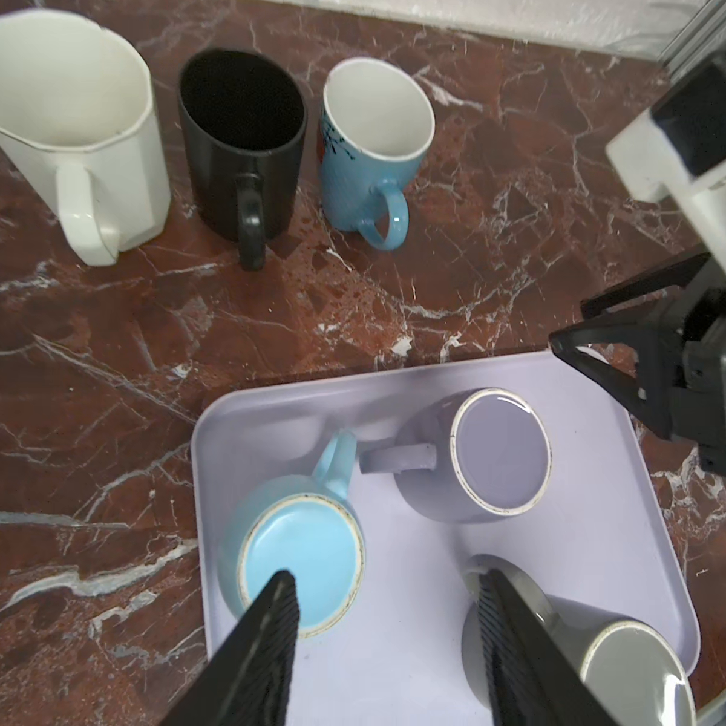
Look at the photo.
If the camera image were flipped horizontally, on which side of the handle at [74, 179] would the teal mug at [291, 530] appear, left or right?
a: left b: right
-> a
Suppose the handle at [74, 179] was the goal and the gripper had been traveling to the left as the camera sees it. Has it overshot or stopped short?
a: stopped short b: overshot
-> a
